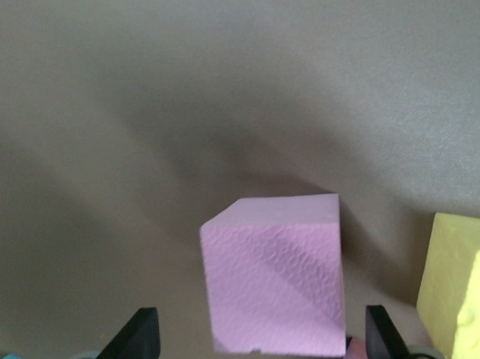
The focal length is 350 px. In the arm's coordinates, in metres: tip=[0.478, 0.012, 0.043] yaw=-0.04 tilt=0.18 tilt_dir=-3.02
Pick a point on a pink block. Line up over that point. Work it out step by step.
Pink block: at (276, 276)
Spot straight below the gripper: (263, 310)
Error right in the image ≈ 0.010 m
Error up in the image ≈ 0.024 m
Image right, in the arm's axes = (cos(yaw), sin(yaw)) = (cos(-0.04), sin(-0.04)) = (0.999, -0.040)
Image up, in the arm's axes = (-sin(yaw), cos(yaw)) = (0.040, 0.999)
Move = error right * image right + error up * image up = 0.010 * (0.999, -0.040) + 0.024 * (0.040, 0.999) = (0.011, 0.024) m
Goal = tip + move = (0.478, 0.012) + (0.011, 0.024) = (0.489, 0.036) m
Length of the move = sqrt(0.011^2 + 0.024^2) = 0.026 m
Lined up to begin with (within 0.02 m)? 0.026 >= 0.02, so no
